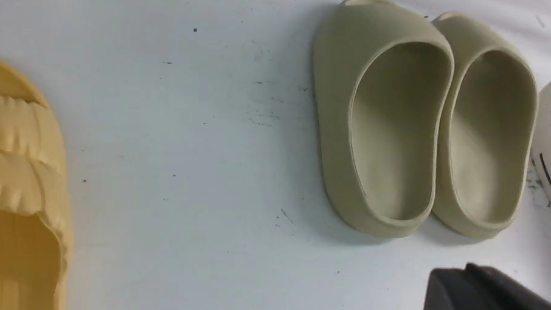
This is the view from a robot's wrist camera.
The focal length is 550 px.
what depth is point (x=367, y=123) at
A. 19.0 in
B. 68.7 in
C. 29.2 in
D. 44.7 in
A.

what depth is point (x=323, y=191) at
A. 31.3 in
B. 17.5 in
B.

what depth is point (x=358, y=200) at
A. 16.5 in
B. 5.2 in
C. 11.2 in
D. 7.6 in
A.

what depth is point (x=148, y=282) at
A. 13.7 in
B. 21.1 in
A.

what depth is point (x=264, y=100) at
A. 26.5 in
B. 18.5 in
B.

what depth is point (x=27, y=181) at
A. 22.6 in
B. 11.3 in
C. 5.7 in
B.

